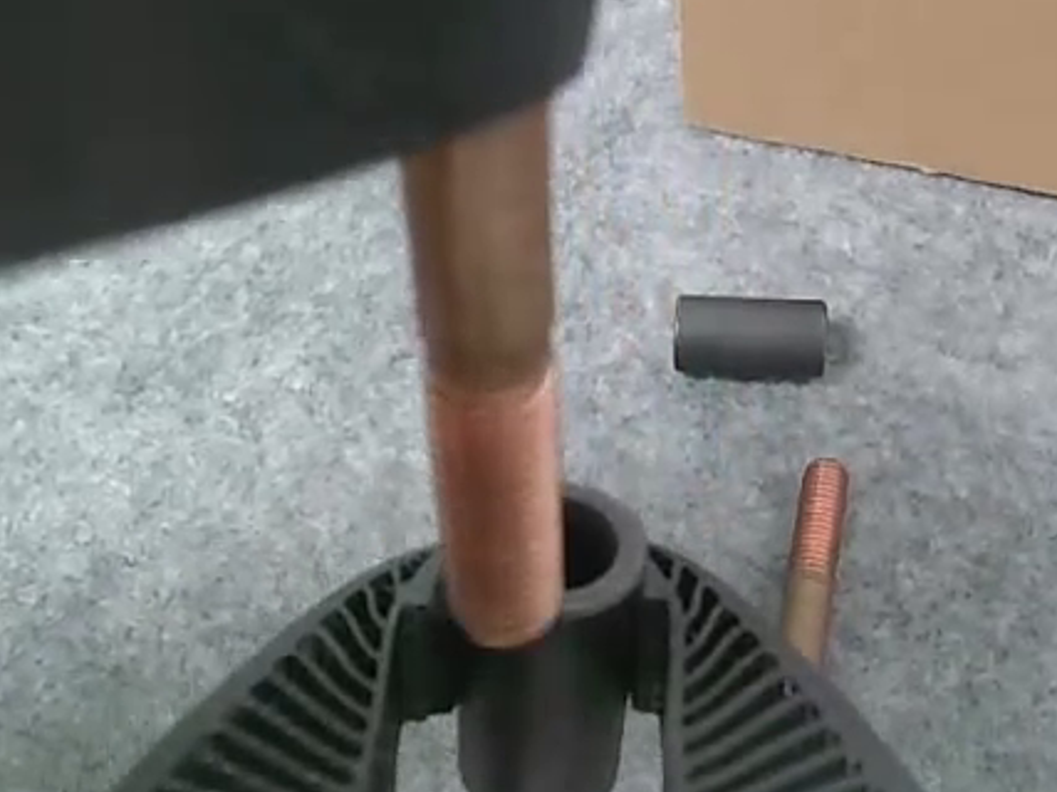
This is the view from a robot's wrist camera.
As for the black sleeve at (535, 738) and the loose sleeve at (746, 332), the farther away is the loose sleeve.
The distance between the lens and the loose bolt at (813, 558) is 9.0 in.
The width across the loose sleeve at (746, 332) works out to 0.7 in.
Physically, the loose sleeve at (746, 332) is about 1.4 in in length.
